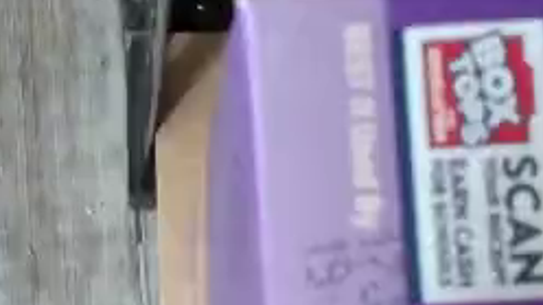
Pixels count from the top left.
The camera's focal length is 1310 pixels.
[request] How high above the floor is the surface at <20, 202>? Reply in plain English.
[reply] The surface at <20, 202> is 0.000 meters above the floor.
